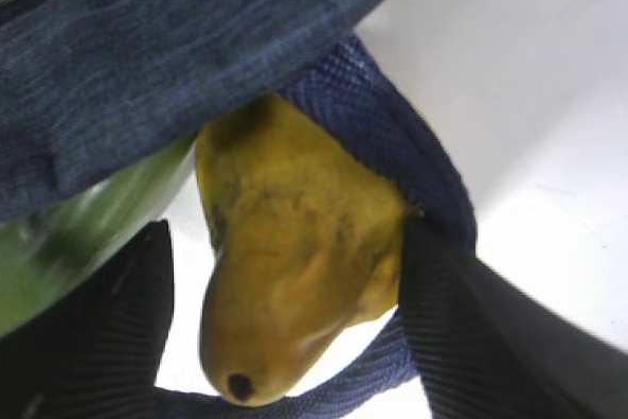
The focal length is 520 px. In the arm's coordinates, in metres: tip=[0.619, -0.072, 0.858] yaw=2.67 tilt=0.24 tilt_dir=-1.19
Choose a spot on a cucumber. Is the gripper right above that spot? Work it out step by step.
Cucumber: pixel (24, 262)
Spot straight below the gripper: (286, 254)
Offset right in the picture ~ -0.062 m
Offset up in the picture ~ -0.004 m
Picture right, in the arm's axes = (cos(yaw), sin(yaw)) = (cos(2.67), sin(2.67)) = (-0.891, 0.454)
Picture up, in the arm's axes = (-sin(yaw), cos(yaw)) = (-0.454, -0.891)
Move = offset right * picture right + offset up * picture up = -0.062 * (-0.891, 0.454) + (-0.004) * (-0.454, -0.891) = (0.057, -0.025) m
New position = tip + move = (0.619, -0.072) + (0.057, -0.025) = (0.676, -0.097) m
Distance to move = sqrt(0.057**2 + (-0.025)**2) = 0.062 m
Lined up (within 0.02 m)? 0.062 >= 0.02, so no
